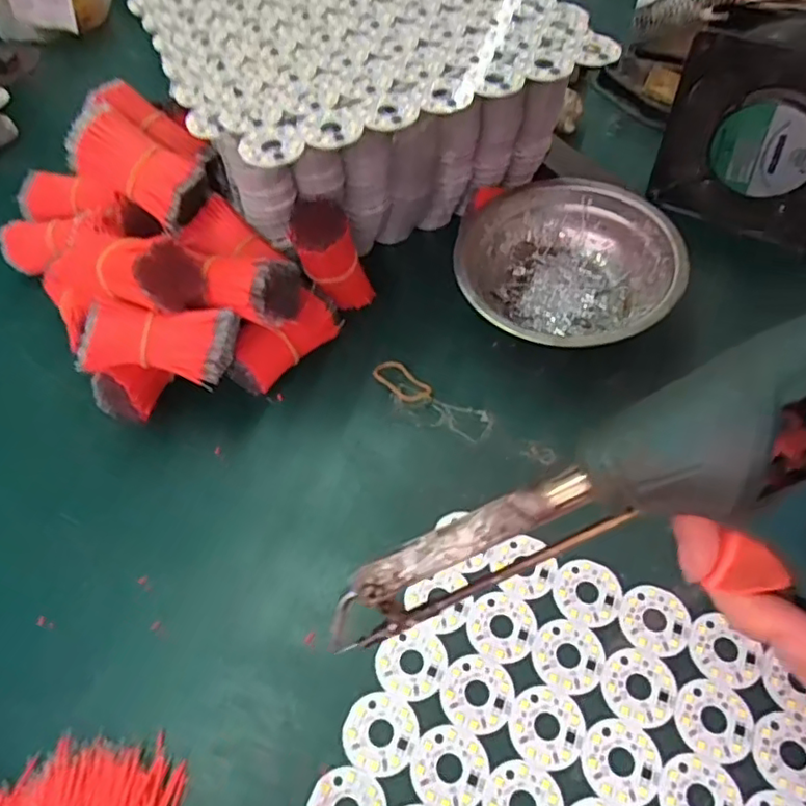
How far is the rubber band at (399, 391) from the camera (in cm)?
36.8
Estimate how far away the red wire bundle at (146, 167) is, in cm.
35.4
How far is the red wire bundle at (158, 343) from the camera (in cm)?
33.0
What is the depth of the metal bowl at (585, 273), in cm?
38.7
